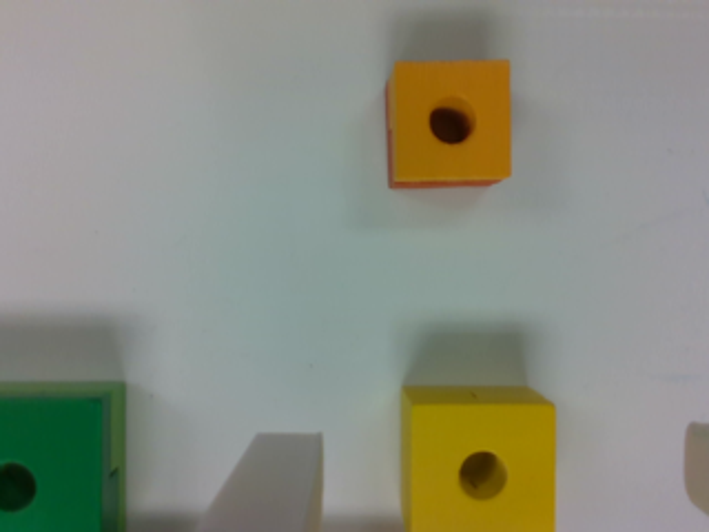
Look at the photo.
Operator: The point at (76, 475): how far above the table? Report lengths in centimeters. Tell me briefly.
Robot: Its height is 3 cm.
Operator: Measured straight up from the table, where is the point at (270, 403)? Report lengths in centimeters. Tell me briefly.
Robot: Its height is 0 cm.
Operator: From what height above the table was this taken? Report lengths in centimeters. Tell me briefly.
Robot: It's 26 cm up.
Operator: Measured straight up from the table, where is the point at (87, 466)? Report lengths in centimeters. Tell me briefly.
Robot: It's 3 cm up.
